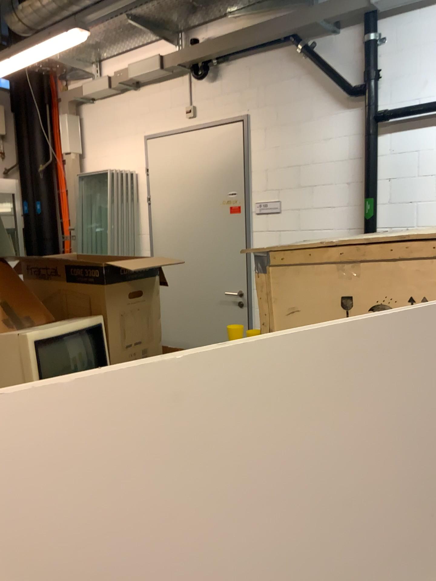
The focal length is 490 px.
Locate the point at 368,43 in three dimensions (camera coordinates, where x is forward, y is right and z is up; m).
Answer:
(2.97, 0.92, 1.47)

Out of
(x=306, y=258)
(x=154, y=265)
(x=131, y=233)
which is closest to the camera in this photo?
(x=306, y=258)

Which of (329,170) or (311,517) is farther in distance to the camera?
(329,170)

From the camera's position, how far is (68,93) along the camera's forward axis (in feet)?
15.6

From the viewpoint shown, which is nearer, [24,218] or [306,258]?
[306,258]

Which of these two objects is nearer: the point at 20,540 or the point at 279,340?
the point at 20,540

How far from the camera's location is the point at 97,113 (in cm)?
465

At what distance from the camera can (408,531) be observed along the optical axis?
102 cm

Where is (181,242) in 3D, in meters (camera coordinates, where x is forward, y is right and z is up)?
(4.11, -0.30, 0.35)

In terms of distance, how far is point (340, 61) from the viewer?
123 inches

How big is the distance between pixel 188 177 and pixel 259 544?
3.47m

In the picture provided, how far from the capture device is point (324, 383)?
2.89 feet

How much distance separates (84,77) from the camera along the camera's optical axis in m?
4.48

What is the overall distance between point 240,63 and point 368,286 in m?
2.61

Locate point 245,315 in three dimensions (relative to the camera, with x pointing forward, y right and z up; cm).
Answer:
(361, 21, -23)

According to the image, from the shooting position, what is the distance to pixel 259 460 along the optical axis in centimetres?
81

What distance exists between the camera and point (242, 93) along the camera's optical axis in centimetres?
358

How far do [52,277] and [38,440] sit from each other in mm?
1541

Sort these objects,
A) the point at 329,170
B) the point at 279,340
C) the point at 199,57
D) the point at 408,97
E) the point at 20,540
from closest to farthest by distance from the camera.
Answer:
the point at 20,540 < the point at 279,340 < the point at 408,97 < the point at 329,170 < the point at 199,57

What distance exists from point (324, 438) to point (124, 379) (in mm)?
409

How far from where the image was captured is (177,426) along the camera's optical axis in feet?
2.39

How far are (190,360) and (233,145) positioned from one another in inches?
125

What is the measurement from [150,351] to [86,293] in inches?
14.5
